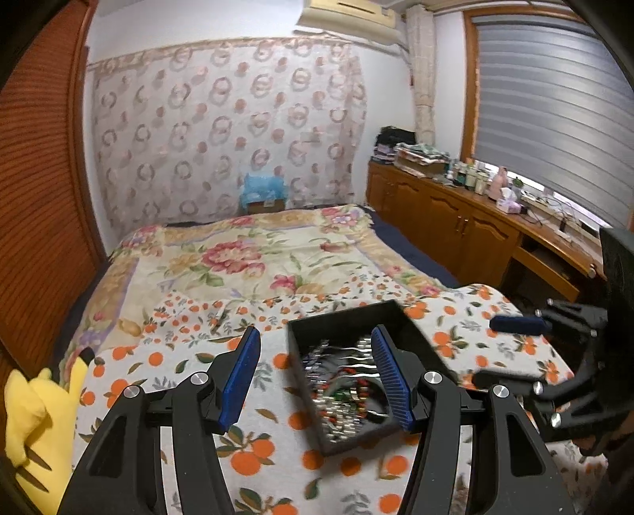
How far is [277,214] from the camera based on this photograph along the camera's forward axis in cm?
132.8

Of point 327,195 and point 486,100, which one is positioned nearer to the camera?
point 486,100

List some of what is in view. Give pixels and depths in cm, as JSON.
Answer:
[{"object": "black tray", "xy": [349, 317], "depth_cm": 25.6}]

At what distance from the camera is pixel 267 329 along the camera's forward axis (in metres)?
0.648

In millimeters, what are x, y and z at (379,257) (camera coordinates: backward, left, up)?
(-1039, -274, 55)

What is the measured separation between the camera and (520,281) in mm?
1163

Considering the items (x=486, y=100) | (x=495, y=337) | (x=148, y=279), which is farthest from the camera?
(x=486, y=100)

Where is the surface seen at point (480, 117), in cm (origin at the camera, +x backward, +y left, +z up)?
(-130.6, -128.4, 119.7)

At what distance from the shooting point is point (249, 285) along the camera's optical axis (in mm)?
824

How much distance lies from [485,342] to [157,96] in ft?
7.233

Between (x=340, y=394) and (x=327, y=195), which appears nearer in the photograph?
(x=340, y=394)

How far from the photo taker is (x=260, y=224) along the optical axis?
4.115 feet

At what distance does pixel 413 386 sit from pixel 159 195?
2104 millimetres

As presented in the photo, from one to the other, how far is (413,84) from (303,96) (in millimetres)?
1015

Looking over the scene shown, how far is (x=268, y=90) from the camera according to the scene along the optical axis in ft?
4.910

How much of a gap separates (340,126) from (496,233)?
1487 mm

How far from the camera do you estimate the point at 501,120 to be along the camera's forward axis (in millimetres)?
1136

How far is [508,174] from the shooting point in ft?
4.054
